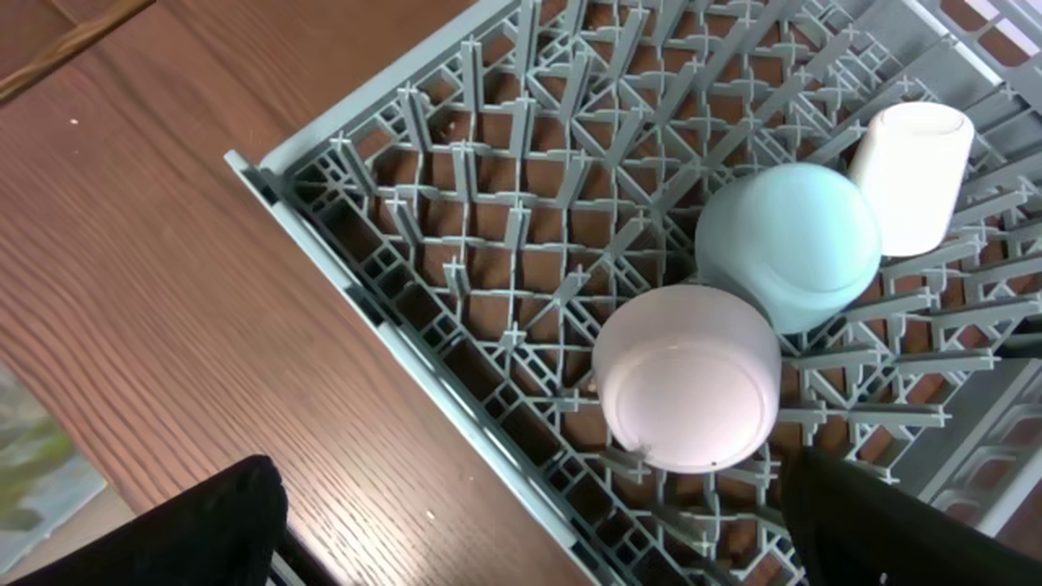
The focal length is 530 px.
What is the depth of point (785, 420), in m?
0.393
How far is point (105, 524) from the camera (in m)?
0.359
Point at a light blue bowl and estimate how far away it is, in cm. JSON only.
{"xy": [787, 235], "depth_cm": 33.0}
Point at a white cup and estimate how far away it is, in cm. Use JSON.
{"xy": [914, 152], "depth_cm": 33.7}
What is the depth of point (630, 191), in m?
0.421
